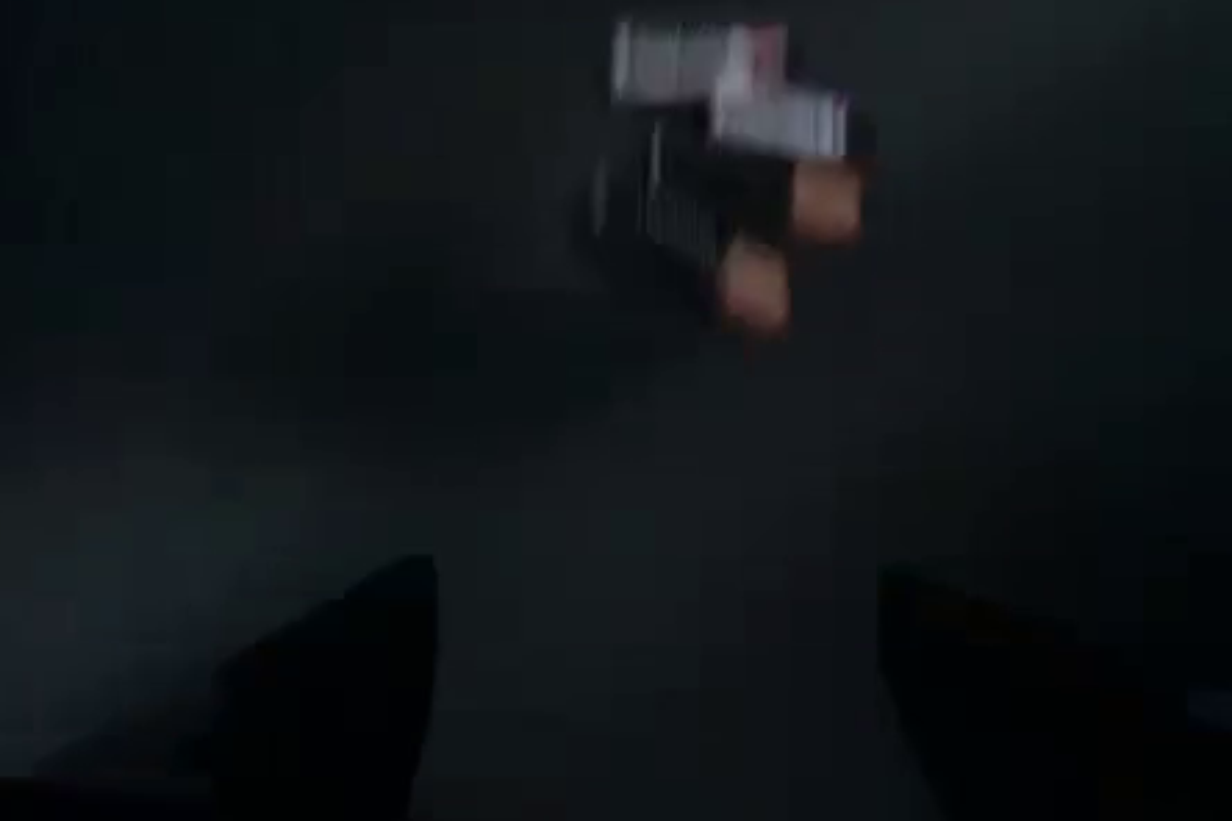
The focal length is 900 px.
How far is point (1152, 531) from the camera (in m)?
0.248
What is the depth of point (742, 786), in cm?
24.4
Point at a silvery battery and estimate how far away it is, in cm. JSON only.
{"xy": [681, 62], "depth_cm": 19.4}
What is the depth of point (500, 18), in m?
0.194
